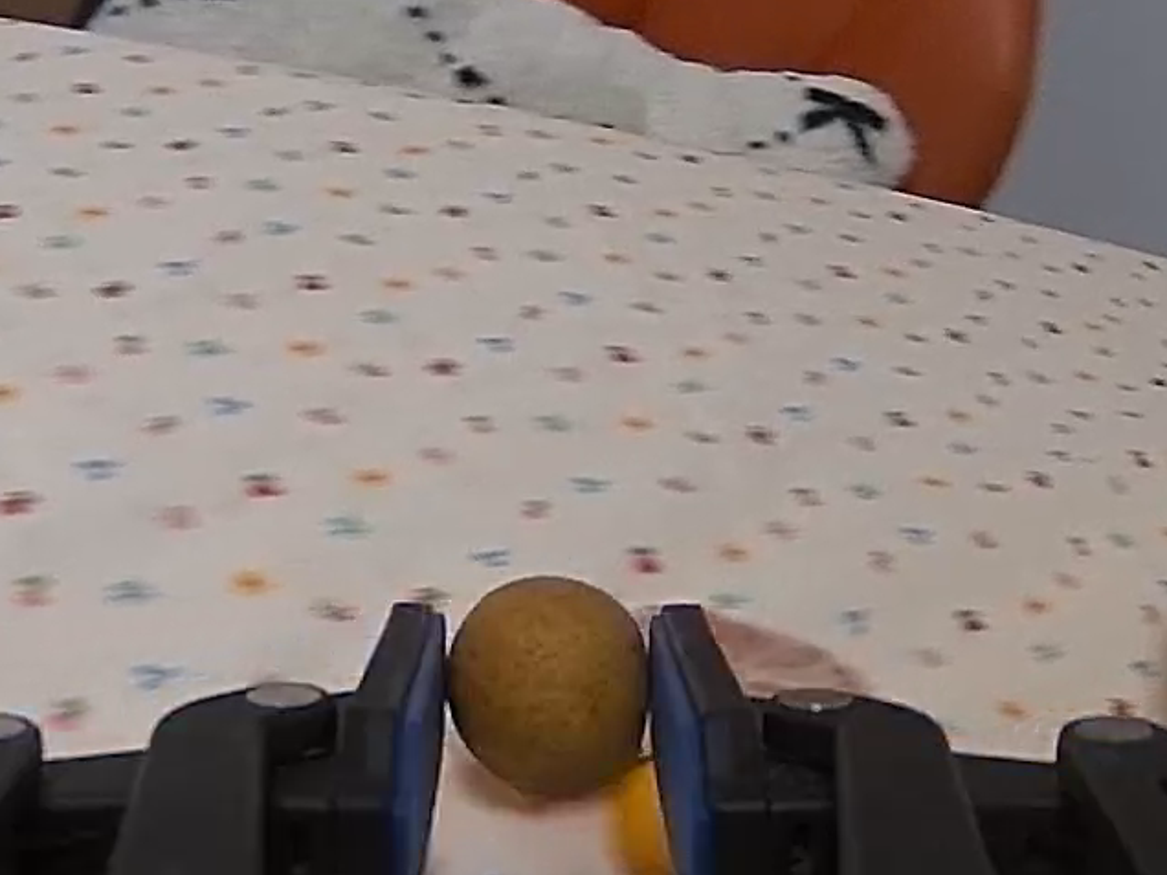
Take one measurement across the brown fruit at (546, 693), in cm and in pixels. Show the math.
True size ~ 2.4 cm
Edges: (546, 578), (546, 797)
Size in pixels = 797 - 578 = 219 px
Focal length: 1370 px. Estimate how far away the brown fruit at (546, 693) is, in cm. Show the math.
Depth = focal length * true size / size in pixels = 1370 * 2.4 / 219 = 15.0 cm
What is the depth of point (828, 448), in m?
0.380
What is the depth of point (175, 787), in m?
0.088
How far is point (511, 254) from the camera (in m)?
0.421
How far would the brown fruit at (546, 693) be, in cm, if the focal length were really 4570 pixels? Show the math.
Depth = focal length * true size / size in pixels = 4570 * 2.4 / 219 = 50.1 cm
